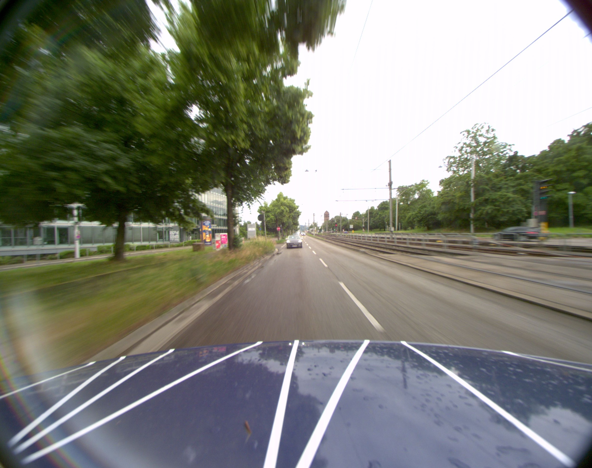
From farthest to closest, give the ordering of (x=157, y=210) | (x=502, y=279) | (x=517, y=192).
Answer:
(x=517, y=192)
(x=157, y=210)
(x=502, y=279)

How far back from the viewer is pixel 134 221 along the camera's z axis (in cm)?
1319

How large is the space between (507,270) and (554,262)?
9.24 feet

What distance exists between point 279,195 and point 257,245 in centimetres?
2602

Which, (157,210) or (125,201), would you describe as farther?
(157,210)

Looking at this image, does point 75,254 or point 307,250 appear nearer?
point 307,250

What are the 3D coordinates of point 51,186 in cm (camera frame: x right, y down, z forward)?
(-892, -181, 754)

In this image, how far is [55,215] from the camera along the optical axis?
11726 millimetres

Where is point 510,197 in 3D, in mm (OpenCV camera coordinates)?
(25925, -4722, 25277)

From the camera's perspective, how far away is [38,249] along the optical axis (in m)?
33.2

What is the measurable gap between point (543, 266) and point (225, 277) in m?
11.2

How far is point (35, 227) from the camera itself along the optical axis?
33.9 ft

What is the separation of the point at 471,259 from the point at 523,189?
26.9m

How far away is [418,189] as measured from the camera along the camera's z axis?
64256 mm

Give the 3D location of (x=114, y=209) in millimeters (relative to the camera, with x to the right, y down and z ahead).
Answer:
(-10013, -1481, 11393)

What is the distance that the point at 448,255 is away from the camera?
38.0 feet

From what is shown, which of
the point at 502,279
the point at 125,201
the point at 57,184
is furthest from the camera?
the point at 125,201

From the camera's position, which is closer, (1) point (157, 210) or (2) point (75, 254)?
(1) point (157, 210)

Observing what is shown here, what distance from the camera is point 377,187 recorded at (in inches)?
1153

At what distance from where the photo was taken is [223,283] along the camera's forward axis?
6.32m

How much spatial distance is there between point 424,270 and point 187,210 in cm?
1391

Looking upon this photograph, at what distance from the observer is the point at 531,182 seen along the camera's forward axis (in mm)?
27045

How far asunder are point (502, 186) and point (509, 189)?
129cm
